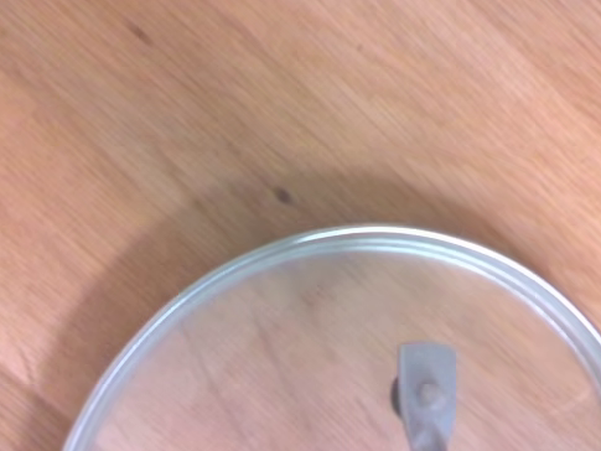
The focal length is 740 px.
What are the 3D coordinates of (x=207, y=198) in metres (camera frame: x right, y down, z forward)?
(-0.024, -0.007, 0.191)

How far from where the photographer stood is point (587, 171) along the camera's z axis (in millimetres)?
214

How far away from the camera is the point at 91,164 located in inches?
7.27

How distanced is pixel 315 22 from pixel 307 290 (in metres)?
0.072

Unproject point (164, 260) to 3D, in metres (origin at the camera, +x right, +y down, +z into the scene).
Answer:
(-0.034, 0.009, 0.188)

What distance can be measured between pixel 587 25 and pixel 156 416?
16.4 centimetres

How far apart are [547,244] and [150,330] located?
0.111 m

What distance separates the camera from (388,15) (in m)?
0.204

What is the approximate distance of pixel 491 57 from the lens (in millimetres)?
210

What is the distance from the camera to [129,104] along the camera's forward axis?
0.615 ft

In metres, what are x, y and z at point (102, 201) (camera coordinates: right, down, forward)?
(-0.049, -0.006, 0.185)

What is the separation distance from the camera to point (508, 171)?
209 millimetres

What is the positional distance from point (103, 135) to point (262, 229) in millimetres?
46

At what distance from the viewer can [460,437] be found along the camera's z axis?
0.203 meters

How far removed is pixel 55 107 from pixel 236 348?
2.97 inches

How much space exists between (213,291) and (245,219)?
0.066ft

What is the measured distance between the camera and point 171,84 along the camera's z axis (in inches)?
7.47

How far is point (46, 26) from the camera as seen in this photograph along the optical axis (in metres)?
0.183
